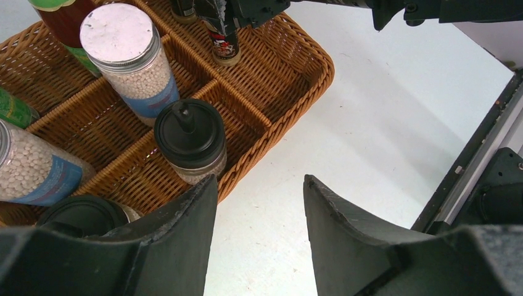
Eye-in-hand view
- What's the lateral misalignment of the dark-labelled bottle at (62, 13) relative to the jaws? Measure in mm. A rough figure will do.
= left 177
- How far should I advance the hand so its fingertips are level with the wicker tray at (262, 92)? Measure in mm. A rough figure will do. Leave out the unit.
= 220
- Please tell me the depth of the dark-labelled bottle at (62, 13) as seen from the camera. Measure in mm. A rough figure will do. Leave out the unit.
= 235
